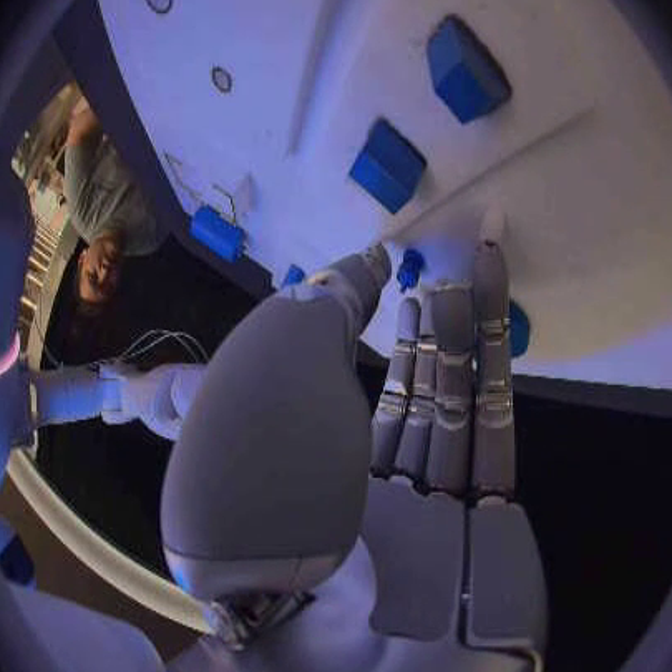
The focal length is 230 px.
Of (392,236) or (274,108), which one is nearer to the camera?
(274,108)

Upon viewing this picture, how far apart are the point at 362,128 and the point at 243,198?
0.113 m

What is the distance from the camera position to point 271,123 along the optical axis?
8.6 cm

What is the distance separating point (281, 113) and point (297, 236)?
0.099 metres

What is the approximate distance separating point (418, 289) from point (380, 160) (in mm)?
94

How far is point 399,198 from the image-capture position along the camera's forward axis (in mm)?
67

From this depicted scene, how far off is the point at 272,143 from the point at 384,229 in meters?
0.070

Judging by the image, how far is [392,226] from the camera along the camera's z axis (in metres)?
0.108

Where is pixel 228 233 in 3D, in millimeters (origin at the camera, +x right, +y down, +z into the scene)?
(-116, -89, 218)

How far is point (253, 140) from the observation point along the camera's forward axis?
0.333 feet

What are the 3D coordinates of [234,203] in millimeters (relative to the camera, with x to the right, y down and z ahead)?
(-73, -76, 142)

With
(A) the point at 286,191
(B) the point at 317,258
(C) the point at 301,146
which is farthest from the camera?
(B) the point at 317,258

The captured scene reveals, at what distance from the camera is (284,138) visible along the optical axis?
9.1 centimetres

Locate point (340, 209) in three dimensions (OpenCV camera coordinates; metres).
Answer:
(0.002, -0.058, 0.121)

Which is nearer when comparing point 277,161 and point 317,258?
point 277,161

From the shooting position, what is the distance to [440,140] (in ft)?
0.190

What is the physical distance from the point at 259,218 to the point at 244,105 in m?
0.105

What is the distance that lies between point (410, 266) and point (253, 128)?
10.2cm

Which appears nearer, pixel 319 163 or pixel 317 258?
pixel 319 163

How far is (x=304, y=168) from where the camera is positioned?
0.107 metres

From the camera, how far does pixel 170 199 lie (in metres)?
0.271

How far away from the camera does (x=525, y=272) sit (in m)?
0.082

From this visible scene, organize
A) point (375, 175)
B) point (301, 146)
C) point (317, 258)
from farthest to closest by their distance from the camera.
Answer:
point (317, 258) > point (301, 146) > point (375, 175)
